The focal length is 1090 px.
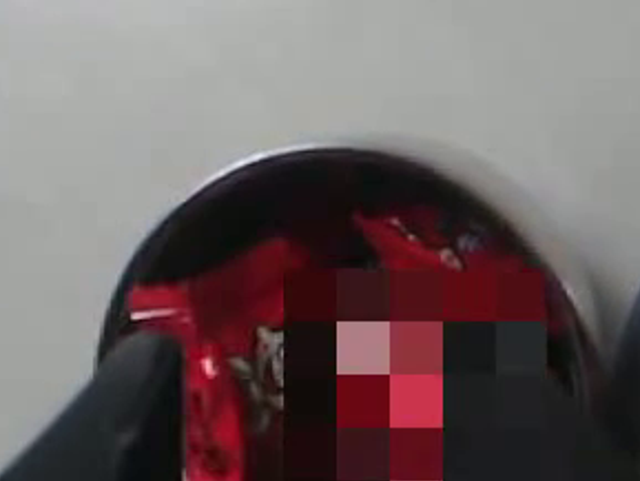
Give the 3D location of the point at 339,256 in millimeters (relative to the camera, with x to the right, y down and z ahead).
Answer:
(3, 2, 156)

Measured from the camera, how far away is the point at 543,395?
102 mm

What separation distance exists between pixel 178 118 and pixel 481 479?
5.76 inches

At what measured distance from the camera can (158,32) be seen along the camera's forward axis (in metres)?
0.235

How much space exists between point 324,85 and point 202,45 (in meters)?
0.028

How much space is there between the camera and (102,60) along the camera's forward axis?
0.779ft

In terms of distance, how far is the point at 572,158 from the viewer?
0.218 metres

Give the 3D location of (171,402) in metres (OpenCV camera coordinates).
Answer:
(-0.014, 0.016, 0.109)

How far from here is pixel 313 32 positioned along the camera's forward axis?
0.228 metres

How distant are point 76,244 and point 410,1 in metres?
0.089

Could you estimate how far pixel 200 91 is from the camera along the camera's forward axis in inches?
9.18

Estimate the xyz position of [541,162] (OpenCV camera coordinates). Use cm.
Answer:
(4.5, -1.6, 22.0)

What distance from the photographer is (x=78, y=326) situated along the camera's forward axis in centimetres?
24.0

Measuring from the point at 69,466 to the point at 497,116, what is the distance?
0.490 feet

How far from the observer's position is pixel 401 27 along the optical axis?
22.4 centimetres

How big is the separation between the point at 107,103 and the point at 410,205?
0.105 meters

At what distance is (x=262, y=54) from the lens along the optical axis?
23.0cm

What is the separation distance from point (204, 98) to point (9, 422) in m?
0.082
